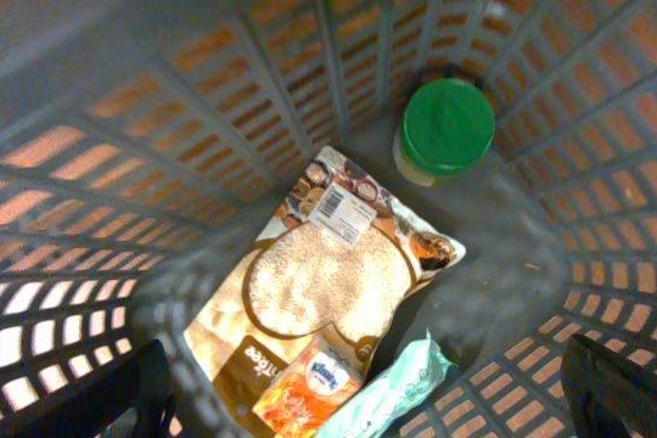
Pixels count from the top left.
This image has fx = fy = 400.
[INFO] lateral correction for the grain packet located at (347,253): left
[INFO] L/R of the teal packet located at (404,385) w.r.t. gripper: right
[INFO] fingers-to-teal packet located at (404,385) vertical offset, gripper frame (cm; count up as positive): -16
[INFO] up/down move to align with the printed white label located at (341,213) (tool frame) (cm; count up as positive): -7
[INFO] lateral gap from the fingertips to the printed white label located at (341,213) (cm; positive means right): -2
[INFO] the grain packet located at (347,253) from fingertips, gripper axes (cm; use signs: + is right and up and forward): (-2, -10, 22)
